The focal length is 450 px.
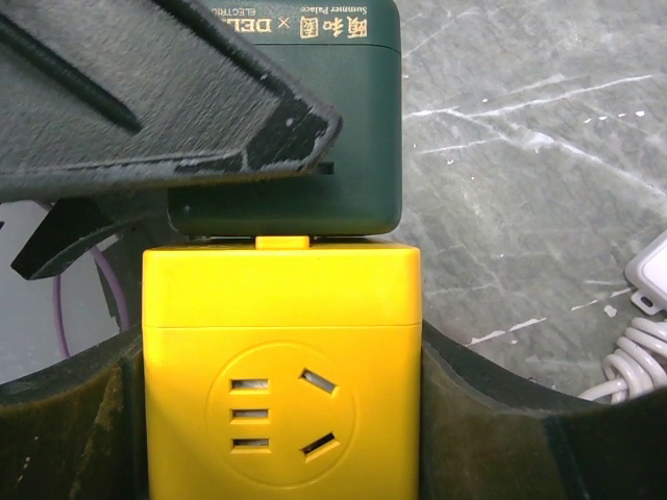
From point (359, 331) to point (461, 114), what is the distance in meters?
0.28

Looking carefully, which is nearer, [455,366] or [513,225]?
[455,366]

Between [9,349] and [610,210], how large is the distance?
0.57 meters

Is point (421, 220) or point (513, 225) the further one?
point (421, 220)

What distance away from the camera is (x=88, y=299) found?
1.432ft

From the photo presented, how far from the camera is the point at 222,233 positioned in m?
0.10

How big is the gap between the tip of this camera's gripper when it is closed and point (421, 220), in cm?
21.0

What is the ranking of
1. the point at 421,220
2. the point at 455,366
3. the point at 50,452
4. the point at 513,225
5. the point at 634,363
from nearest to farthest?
the point at 50,452
the point at 455,366
the point at 634,363
the point at 513,225
the point at 421,220

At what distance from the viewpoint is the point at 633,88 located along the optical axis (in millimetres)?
301

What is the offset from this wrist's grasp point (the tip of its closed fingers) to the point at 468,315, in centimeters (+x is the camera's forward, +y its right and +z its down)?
(17.5, 10.8, 2.8)

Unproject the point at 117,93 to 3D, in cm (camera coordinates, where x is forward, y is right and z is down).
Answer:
(7.7, -3.8, -2.7)

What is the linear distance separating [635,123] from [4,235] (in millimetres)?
598

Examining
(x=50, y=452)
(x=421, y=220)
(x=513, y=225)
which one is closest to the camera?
(x=50, y=452)

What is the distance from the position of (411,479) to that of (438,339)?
30 millimetres

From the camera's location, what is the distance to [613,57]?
306 mm

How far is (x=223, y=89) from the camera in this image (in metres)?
0.08

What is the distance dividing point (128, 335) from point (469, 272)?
0.870ft

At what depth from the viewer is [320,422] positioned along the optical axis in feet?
0.30

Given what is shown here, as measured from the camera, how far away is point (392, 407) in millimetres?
93

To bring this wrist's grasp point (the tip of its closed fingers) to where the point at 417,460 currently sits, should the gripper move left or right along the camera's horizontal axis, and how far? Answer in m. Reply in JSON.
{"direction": "right", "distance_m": 0.032}

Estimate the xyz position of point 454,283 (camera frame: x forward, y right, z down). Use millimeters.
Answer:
(328, 86, 24)

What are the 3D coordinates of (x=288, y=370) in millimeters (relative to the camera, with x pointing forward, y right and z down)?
(91, -9, 24)

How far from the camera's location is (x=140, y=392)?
0.299 feet

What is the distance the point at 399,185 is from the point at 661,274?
0.762 ft

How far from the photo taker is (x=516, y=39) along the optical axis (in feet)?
1.07

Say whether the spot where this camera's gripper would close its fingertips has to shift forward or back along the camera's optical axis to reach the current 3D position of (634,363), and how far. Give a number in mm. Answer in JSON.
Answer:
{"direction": "forward", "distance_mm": 116}

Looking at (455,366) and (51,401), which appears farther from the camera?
(455,366)
